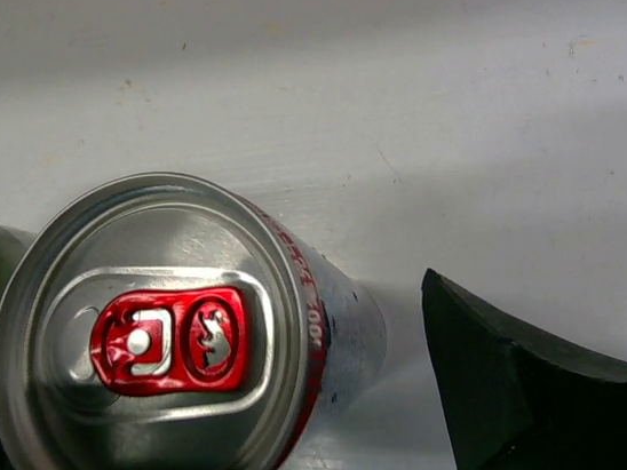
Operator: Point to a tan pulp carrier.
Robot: I can't tell, because I don't see any tan pulp carrier.
Operator: What's the depth of the point at (451, 63) in this frame? Tell me briefly.
Robot: Its depth is about 0.205 m.
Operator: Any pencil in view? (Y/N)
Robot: N
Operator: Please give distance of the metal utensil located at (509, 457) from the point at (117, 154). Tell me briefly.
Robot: This photo doesn't show any metal utensil.
Operator: Give the depth of the point at (233, 324) relative to the camera. Tell me briefly.
Robot: 0.072 m from the camera.
